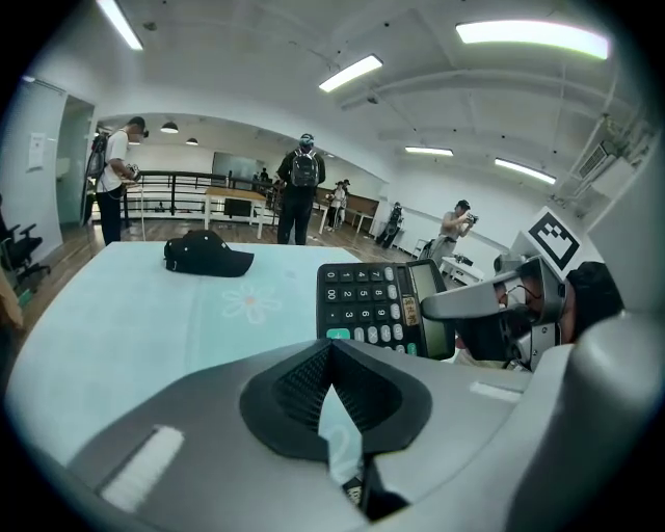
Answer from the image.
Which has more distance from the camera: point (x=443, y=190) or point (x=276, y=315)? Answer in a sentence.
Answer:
Looking at point (x=276, y=315) and point (x=443, y=190), the one further back is point (x=443, y=190).
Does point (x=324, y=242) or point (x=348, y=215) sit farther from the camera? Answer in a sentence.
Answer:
Measured from the camera, the farther of point (x=324, y=242) and point (x=348, y=215) is point (x=348, y=215).
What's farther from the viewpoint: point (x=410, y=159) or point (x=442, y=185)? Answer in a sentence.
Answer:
Of the pair point (x=410, y=159) and point (x=442, y=185), the one farther out is point (x=410, y=159).
